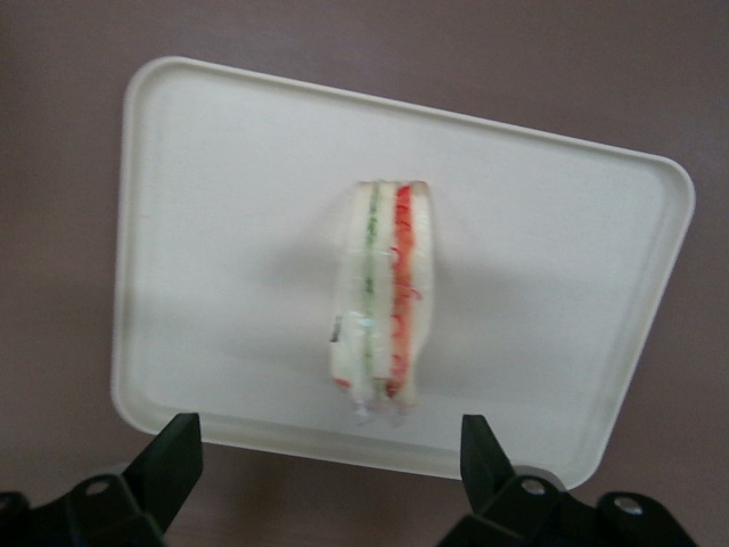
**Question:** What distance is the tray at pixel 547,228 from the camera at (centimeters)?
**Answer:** I'd estimate 31.0 centimeters.

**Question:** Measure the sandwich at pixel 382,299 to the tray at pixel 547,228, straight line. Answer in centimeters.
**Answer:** Approximately 14.1 centimeters.

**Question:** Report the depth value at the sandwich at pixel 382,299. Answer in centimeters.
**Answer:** 24.9 centimeters from the camera.

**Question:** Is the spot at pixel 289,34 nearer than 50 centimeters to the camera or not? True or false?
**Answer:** True

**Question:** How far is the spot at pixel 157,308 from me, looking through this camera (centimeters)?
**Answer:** Its depth is about 31.9 centimeters.

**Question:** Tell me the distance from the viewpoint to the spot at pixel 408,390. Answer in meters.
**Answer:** 0.230 meters, roughly.

